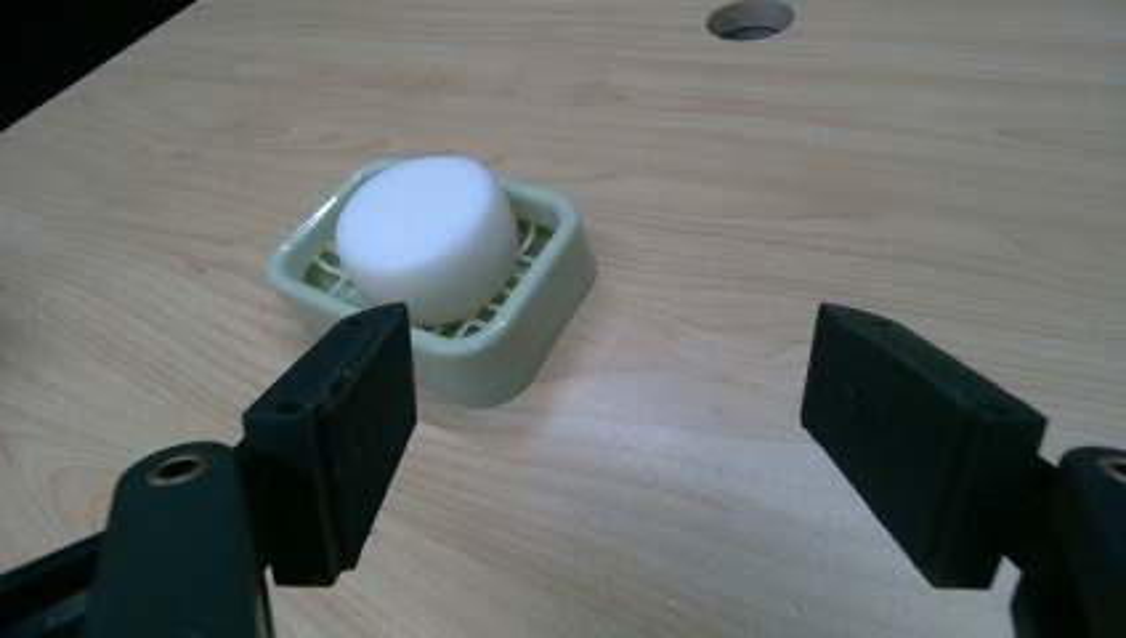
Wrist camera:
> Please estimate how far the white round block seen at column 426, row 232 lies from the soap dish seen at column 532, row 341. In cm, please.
5.4
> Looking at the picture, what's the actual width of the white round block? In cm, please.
6.3
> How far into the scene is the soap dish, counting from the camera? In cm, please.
21.0
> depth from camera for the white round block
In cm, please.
20.0
